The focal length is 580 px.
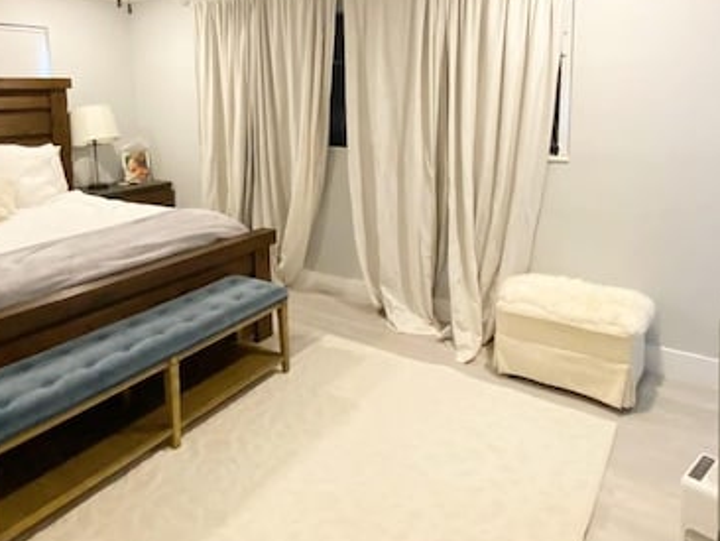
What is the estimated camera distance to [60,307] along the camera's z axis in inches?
88.7

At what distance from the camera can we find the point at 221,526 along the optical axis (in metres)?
2.08

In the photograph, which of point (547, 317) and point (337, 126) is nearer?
point (547, 317)

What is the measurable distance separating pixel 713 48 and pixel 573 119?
672 mm

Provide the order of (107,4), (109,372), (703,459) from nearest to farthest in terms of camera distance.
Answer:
1. (703,459)
2. (109,372)
3. (107,4)

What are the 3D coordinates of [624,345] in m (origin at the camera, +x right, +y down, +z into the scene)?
(1.16, 0.31, 2.72)

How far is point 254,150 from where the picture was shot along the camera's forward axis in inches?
167

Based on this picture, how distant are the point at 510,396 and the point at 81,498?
1.91m

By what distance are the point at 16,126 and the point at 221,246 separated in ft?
7.34

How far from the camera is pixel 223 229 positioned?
3193 mm

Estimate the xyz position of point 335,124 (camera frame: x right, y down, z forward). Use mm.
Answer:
(-178, -1034, 3963)

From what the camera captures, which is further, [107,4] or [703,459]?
[107,4]

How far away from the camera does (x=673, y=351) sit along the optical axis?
3.09 meters

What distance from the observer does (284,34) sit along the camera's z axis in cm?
381

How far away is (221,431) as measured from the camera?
260 centimetres

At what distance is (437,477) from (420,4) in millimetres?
2494

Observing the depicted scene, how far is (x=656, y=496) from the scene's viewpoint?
230cm

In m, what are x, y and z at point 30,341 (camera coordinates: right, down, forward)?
(-1.29, 0.27, 2.22)

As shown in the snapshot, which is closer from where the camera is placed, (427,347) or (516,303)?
(516,303)

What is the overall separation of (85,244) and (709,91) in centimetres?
301

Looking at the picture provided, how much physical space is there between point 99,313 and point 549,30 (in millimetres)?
2572

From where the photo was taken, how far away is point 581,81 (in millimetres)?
2990

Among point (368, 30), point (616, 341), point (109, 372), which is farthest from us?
point (368, 30)
